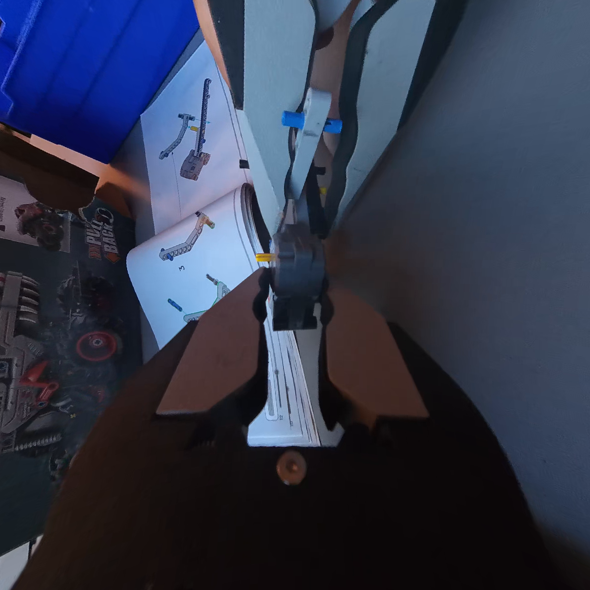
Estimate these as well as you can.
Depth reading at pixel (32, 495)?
It's 15.9 cm away.
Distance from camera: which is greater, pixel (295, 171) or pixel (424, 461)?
Pixel (295, 171) is farther.
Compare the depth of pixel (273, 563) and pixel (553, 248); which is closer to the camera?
Pixel (273, 563) is closer.
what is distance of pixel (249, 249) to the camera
Around 17.3 cm.
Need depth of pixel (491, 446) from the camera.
Estimated at 5.7 cm.
